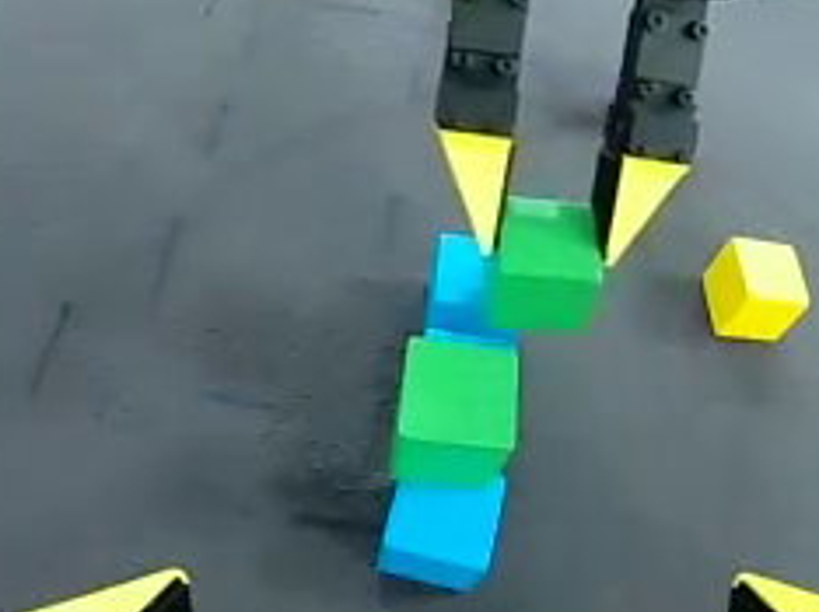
Input: Not the length, the width: how wide is the green cube @ (x=460, y=386)? No need to be exact.
Output: 3 cm
Input: How far away from the viewer does the green cube @ (x=460, y=386) sit? No need to be exact.
Output: 19 cm
